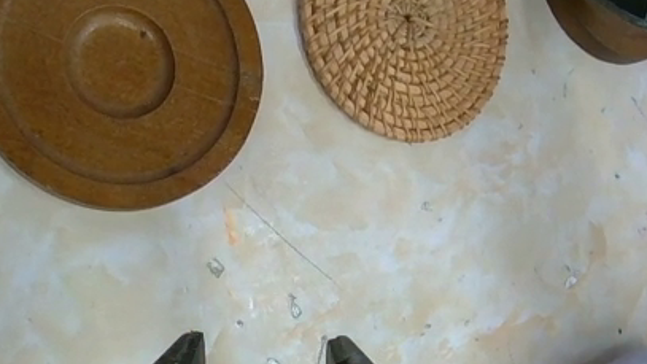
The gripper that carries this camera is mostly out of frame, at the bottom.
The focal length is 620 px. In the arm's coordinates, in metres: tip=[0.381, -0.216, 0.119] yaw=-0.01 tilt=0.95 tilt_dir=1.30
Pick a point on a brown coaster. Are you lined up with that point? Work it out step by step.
Brown coaster: at (107, 48)
Going straight down, the gripper lands at: (183, 330)
Error right in the picture ≈ -0.031 m
Error up in the picture ≈ 0.105 m
Picture right, in the arm's axes = (cos(yaw), sin(yaw)) = (cos(-0.01), sin(-0.01)) = (1.000, -0.010)
Picture up, in the arm's axes = (-sin(yaw), cos(yaw)) = (0.010, 1.000)
Move = error right · picture right + error up · picture up = -0.031 · (1.000, -0.010) + 0.105 · (0.010, 1.000) = (-0.030, 0.105) m
Target = tip + move = (0.381, -0.216) + (-0.030, 0.105) = (0.351, -0.111) m
Length of the move = √((-0.030)² + 0.105²) = 0.109 m
Lined up (within 0.02 m)? 0.109 ≥ 0.02, so no
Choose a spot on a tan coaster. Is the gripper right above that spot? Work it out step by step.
Tan coaster: at (404, 24)
Going straight down, the gripper lands at: (183, 330)
Error right in the picture ≈ 0.096 m
Error up in the picture ≈ 0.132 m
Picture right, in the arm's axes = (cos(yaw), sin(yaw)) = (cos(-0.01), sin(-0.01)) = (1.000, -0.010)
Picture up, in the arm's axes = (-sin(yaw), cos(yaw)) = (0.010, 1.000)
Move = error right · picture right + error up · picture up = 0.096 · (1.000, -0.010) + 0.132 · (0.010, 1.000) = (0.097, 0.131) m
Target = tip + move = (0.381, -0.216) + (0.097, 0.131) = (0.478, -0.085) m
Length of the move = √(0.097² + 0.131²) = 0.163 m
Lined up (within 0.02 m)? 0.163 ≥ 0.02, so no
